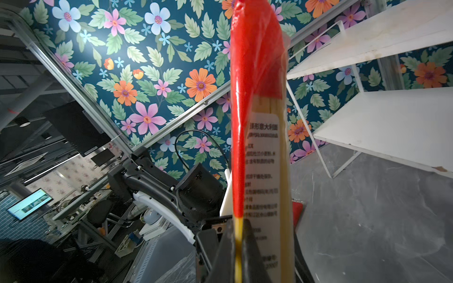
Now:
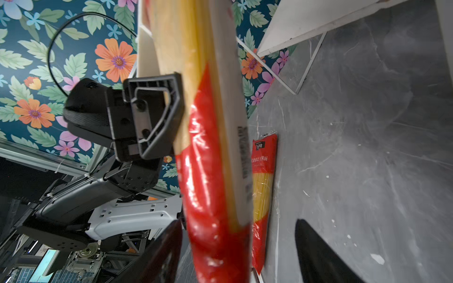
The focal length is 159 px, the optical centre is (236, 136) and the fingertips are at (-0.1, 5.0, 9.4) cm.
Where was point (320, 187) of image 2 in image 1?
[334, 279]
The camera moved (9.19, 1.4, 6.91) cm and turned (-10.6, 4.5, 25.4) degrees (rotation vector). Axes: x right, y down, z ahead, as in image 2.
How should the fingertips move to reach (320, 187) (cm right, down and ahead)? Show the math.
Same point in image 1: (334, 279)
Lens distortion: small, but non-square pixels can throw off triangulation
Depth: about 29.7 cm
Right of the camera: about 15.6 cm
Down from the camera: about 8.9 cm
Offset = (right, down, depth) - fingertips = (15.6, 8.9, 29.7) - (-0.1, 5.0, 9.4) = (15.7, 3.9, 20.3) cm
Between the fingers? no
